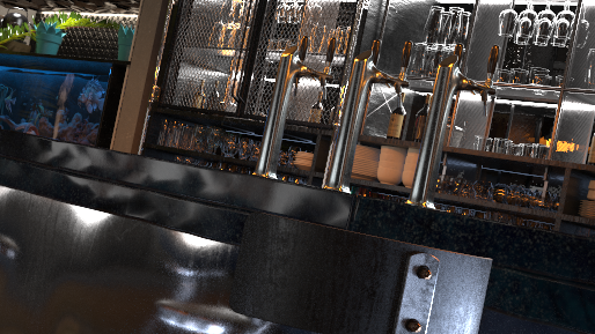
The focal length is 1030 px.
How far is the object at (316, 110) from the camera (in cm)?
617.3
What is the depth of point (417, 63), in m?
5.65
